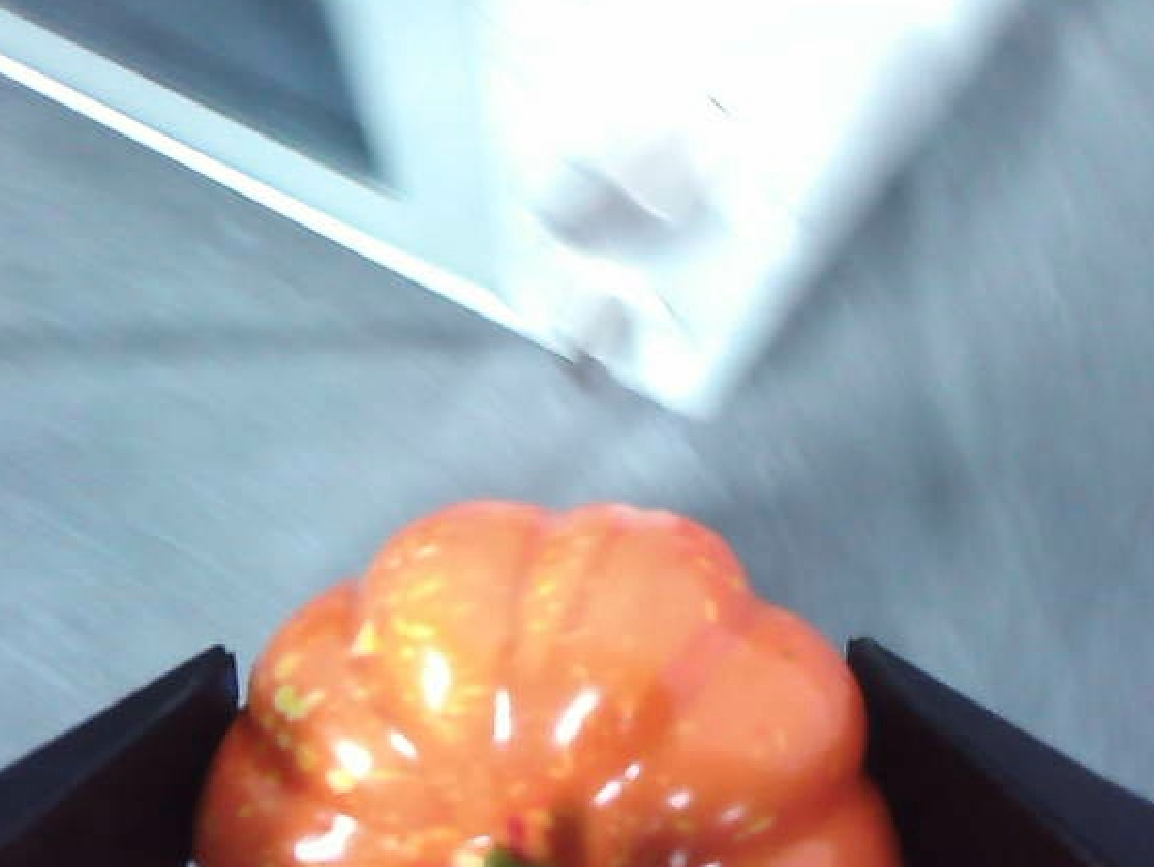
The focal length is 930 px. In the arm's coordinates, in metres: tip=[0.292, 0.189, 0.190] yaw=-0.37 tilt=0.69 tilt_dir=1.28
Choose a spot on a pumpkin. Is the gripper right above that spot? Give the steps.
Pumpkin: at (553, 752)
Spot straight below the gripper: (547, 674)
Offset right in the image ≈ 0.003 m
Offset up in the image ≈ -0.010 m
Image right, in the arm's axes = (cos(yaw), sin(yaw)) = (cos(-0.37), sin(-0.37)) = (0.932, -0.362)
Image up, in the arm's axes = (-sin(yaw), cos(yaw)) = (0.362, 0.932)
Move = offset right × image right + offset up × image up = 0.003 × (0.932, -0.362) + (-0.010) × (0.362, 0.932) = (-0.001, -0.010) m
New position = tip + move = (0.292, 0.189) + (-0.001, -0.010) = (0.291, 0.179) m
Length of the move = √((-0.001)² + (-0.010)²) = 0.010 m
Lined up (within 0.02 m)? 0.010 < 0.02, so yes
